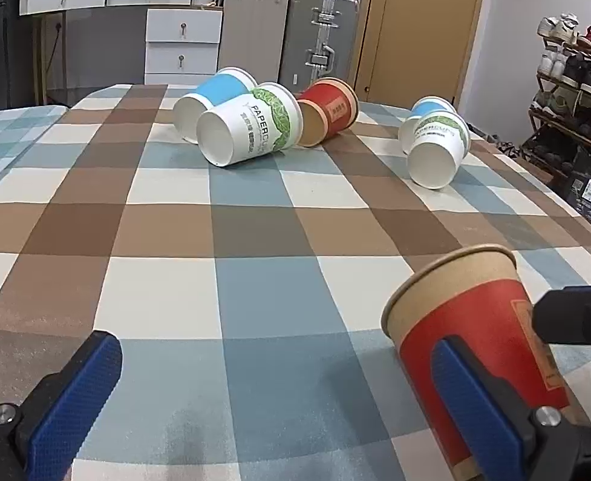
From the camera's point of view, is the spot at column 17, row 65 or the spot at column 390, row 14 farther away? Answer: the spot at column 390, row 14
I'd like to know which is nearer the camera: the checked tablecloth at column 225, row 235 or the spot at column 141, row 322. Answer: the spot at column 141, row 322
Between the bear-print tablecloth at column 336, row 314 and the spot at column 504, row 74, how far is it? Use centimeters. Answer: not in view
Where along the depth axis is the spot at column 225, row 128, counting from the camera? Use centimeters. Answer: approx. 34.6 centimetres
